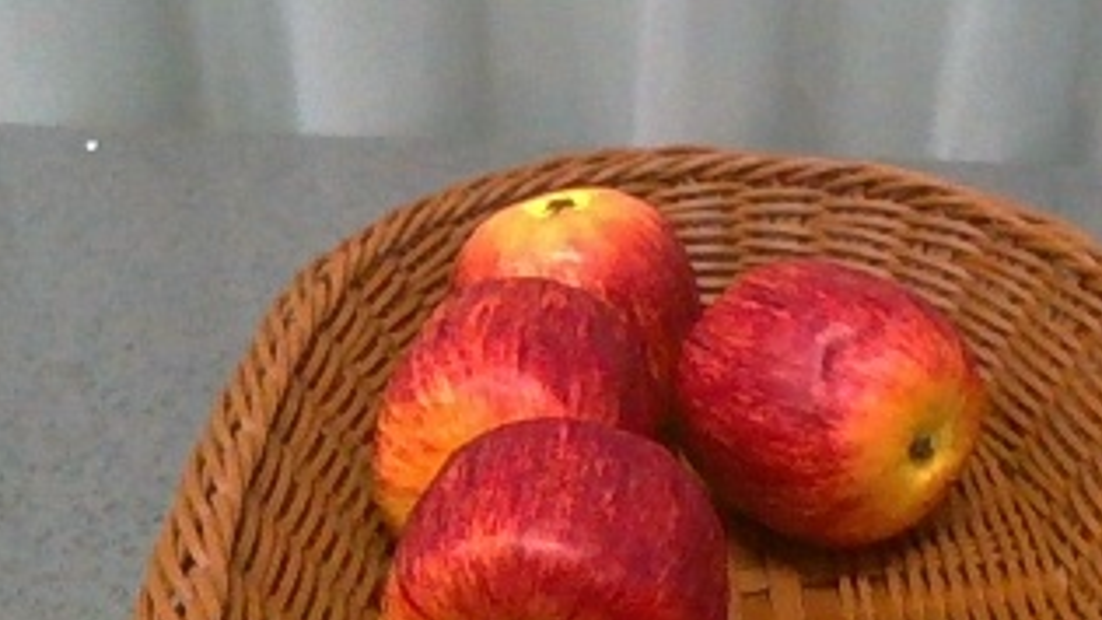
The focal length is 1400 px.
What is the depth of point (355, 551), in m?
0.32
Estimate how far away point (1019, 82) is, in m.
0.65
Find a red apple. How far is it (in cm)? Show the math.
Location: (505, 352)
Endpoints: (376, 429), (635, 332)
Span in pixels = sqrt((635 - 376)**2 + (429 - 332)**2) = 277 px
Real span ~ 6.4 cm
Depth = focal length * real span / span in pixels = 1400 * 6.4 / 277 = 32.3 cm
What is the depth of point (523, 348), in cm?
31.1
